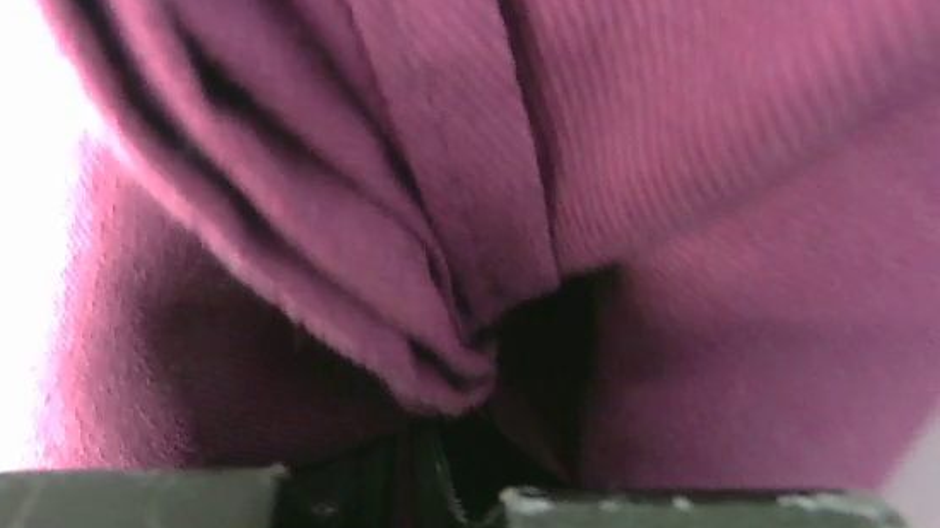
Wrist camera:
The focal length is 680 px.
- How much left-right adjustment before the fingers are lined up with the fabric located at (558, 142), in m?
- 0.020 meters right.
